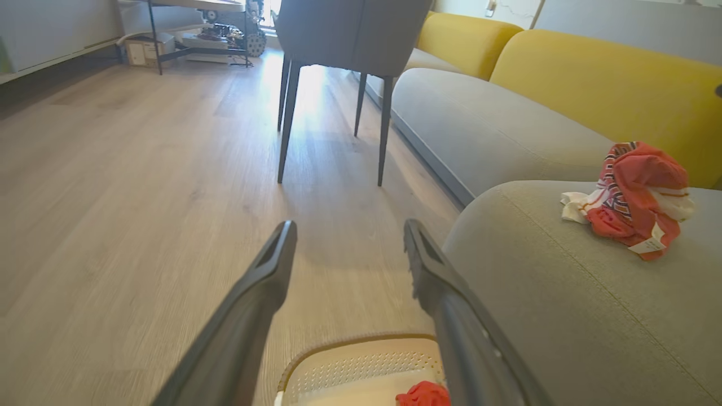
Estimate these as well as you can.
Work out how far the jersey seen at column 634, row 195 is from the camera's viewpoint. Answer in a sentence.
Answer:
In this image, the depth of the jersey seen at column 634, row 195 is roughly 36.3 cm.
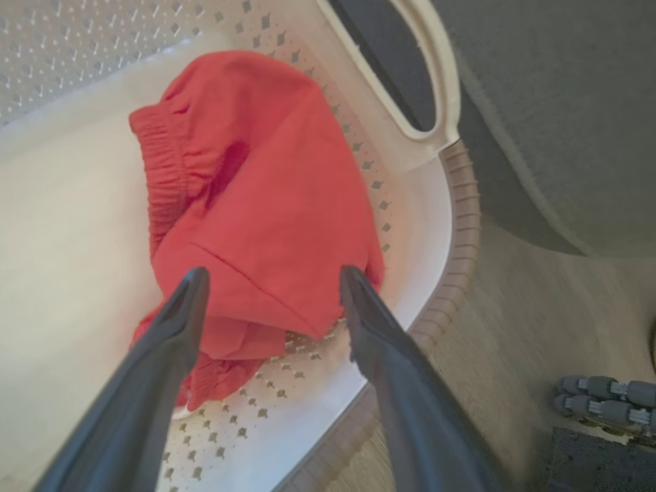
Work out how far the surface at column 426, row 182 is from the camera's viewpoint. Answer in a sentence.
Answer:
In this image, the depth of the surface at column 426, row 182 is roughly 17.1 cm.
